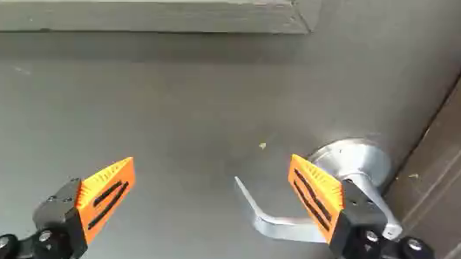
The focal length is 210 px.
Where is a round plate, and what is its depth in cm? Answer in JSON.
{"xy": [351, 156], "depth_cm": 20.5}
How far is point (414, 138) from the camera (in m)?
0.202
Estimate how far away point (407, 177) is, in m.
0.212
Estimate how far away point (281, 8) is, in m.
0.147
